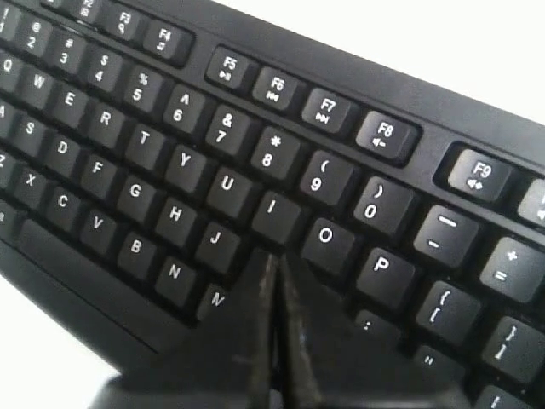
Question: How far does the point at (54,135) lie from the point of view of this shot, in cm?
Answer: The depth is 17.2 cm.

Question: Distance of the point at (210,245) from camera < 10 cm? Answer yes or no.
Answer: No.

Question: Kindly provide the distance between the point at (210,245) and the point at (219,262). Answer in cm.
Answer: My estimate is 0.6 cm.

